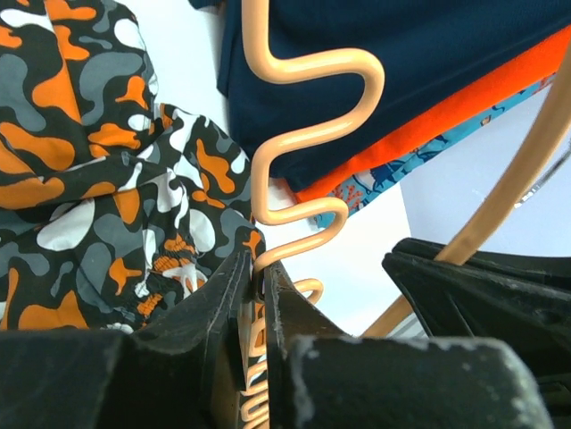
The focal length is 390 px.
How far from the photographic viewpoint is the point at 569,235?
0.611m

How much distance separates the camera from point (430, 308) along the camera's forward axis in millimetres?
212

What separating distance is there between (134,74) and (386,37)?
209mm

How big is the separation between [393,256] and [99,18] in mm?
300

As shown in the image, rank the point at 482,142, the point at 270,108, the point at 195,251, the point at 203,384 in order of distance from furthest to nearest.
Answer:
the point at 482,142, the point at 270,108, the point at 195,251, the point at 203,384

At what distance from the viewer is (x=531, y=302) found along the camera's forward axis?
0.177m

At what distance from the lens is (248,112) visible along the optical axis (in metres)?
0.408

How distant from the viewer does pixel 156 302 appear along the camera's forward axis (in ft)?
0.966

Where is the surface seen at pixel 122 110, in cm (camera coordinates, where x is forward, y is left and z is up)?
(31.0, 13.3, 8.5)

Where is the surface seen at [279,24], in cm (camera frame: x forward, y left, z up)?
(39.3, 0.6, 19.2)

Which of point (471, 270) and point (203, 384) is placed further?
point (471, 270)

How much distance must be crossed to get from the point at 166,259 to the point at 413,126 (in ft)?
0.822

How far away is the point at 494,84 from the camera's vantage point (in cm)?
31.5

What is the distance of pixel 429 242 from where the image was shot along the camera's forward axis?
0.724 feet

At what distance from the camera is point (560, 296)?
0.172m

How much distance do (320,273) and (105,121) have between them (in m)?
0.328

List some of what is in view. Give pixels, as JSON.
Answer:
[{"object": "printed fabric", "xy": [38, 171]}, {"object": "wire", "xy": [277, 254]}]

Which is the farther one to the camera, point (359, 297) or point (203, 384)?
point (359, 297)
